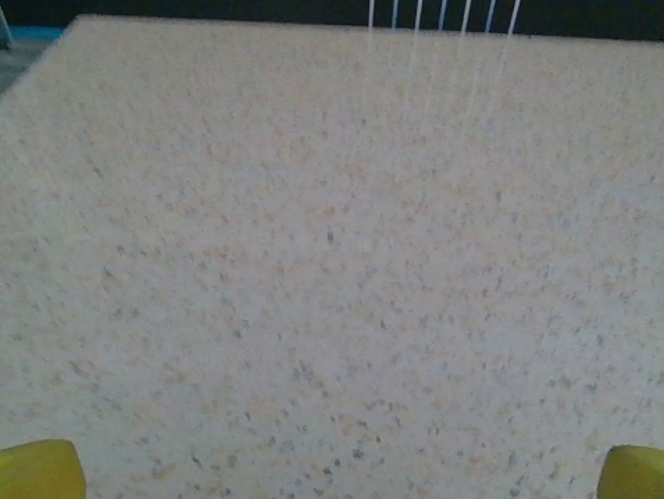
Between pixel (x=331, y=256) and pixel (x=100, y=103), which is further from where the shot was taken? Pixel (x=100, y=103).
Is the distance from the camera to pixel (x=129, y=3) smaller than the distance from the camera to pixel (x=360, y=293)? No.
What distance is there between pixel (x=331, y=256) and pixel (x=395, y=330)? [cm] Approximately 5.0 centimeters.
